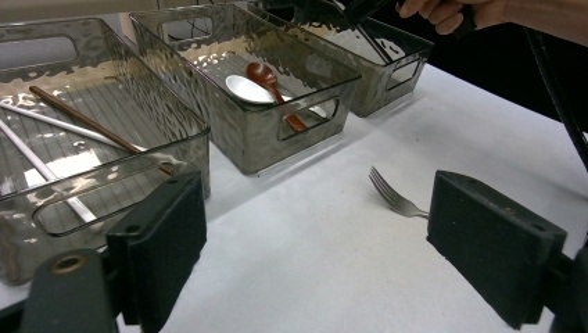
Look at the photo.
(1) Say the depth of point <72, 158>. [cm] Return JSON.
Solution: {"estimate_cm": 28.1}
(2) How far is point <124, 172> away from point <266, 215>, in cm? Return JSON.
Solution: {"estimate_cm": 12.0}
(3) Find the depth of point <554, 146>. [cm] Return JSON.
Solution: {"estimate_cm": 42.7}
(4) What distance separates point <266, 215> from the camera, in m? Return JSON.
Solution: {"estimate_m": 0.268}
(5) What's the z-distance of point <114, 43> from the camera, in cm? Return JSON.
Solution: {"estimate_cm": 34.0}
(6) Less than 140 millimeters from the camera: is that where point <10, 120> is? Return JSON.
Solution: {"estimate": false}
